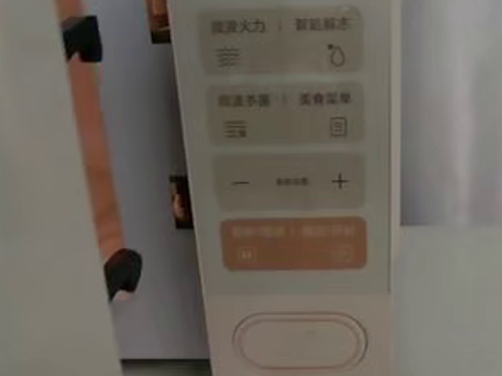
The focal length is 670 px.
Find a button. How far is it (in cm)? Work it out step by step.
Location: (300, 342)
Opposite edges: (233, 341), (366, 341)
Apparent size = 366 - 233 = 133 px
Real size ≈ 5.8 cm
Depth = focal length * real size / apparent size = 670 * 5.8 / 133 = 29.2 cm
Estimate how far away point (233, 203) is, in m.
0.267
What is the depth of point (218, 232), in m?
0.273
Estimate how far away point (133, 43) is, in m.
0.245
